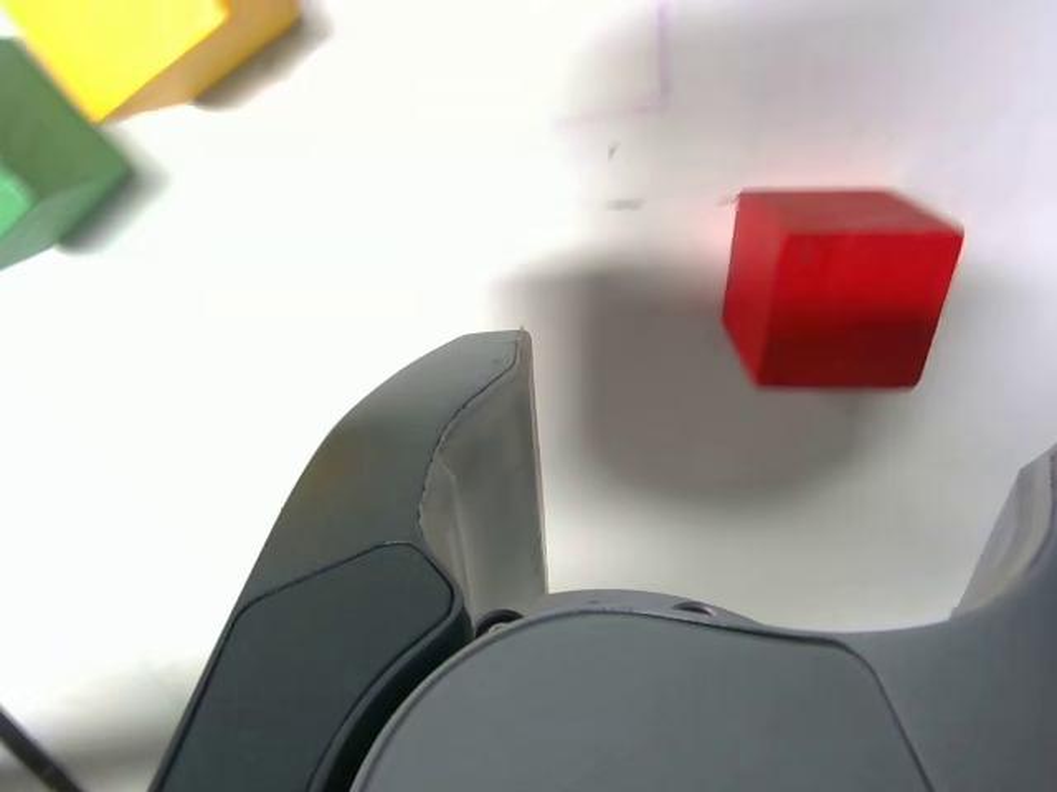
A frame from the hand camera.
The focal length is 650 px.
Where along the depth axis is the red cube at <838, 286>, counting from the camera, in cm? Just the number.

14.5

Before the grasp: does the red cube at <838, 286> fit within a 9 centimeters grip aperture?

Yes

